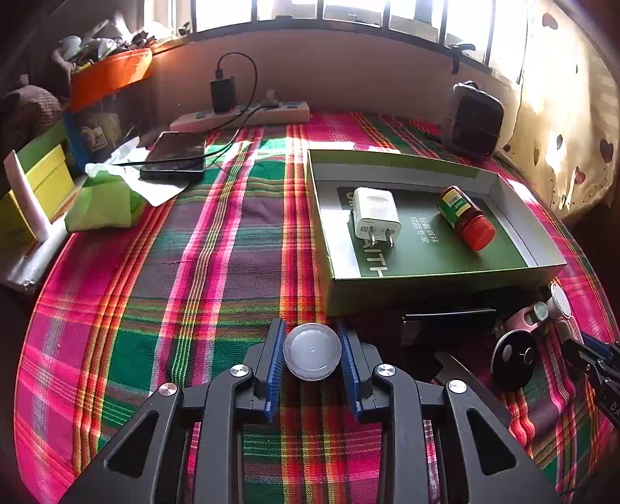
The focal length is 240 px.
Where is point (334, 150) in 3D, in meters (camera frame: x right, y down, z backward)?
(0.023, -0.104, -0.202)

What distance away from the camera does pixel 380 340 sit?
12.7cm

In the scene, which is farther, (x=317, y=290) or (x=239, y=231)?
(x=239, y=231)

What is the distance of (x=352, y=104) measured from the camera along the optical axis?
1.455ft

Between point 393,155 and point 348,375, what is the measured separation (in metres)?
0.205

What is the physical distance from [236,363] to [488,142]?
1.588 ft

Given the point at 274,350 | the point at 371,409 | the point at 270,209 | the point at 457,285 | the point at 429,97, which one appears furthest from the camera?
the point at 429,97

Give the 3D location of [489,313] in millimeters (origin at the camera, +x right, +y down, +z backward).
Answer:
(104, 29, -107)

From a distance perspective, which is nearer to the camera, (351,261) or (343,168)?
(351,261)

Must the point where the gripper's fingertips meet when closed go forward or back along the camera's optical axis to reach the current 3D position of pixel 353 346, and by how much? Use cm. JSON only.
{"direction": "back", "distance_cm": 3.5}

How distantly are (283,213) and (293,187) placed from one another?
4.0 centimetres

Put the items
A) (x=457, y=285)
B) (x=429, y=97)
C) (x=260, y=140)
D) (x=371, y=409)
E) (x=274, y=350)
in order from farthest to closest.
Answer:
1. (x=429, y=97)
2. (x=260, y=140)
3. (x=457, y=285)
4. (x=274, y=350)
5. (x=371, y=409)

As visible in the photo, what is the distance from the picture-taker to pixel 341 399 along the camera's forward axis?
106 millimetres

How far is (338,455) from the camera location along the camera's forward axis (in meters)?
0.087

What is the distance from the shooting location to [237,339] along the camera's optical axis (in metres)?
0.124

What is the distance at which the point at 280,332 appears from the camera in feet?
0.356

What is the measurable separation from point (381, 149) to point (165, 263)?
29.9cm

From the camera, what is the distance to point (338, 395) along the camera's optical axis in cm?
10.7

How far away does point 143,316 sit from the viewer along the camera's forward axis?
0.128 m

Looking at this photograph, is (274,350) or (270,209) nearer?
(274,350)

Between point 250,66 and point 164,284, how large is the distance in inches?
19.32

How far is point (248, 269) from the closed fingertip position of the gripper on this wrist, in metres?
0.057

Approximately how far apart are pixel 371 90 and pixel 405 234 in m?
0.433

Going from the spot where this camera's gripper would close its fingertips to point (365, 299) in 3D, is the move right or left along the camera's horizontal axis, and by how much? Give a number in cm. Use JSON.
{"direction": "right", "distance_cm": 2.9}

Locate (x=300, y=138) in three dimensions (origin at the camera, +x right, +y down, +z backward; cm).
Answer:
(-1.3, -17.8, -30.7)

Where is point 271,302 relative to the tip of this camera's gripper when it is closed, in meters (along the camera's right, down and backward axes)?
(-0.023, -0.012, -0.010)

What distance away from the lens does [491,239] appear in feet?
0.539
